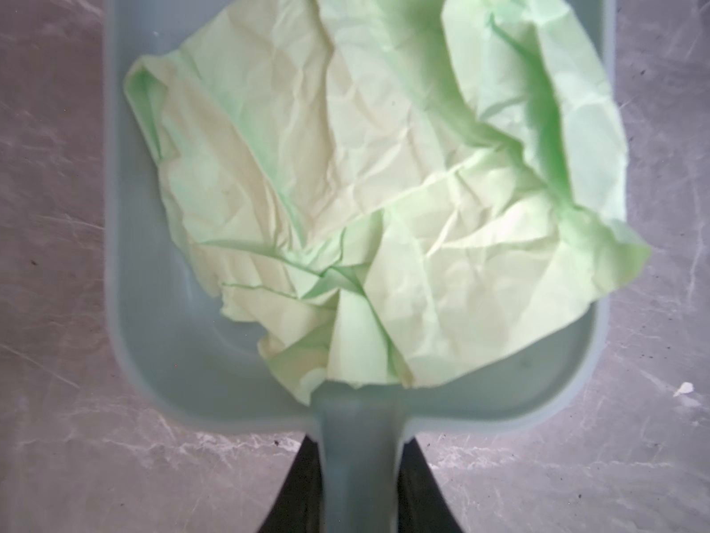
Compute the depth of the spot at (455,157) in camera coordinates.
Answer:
2.5 inches
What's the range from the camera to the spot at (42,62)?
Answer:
7.6 inches
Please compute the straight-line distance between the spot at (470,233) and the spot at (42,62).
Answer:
11.2 inches
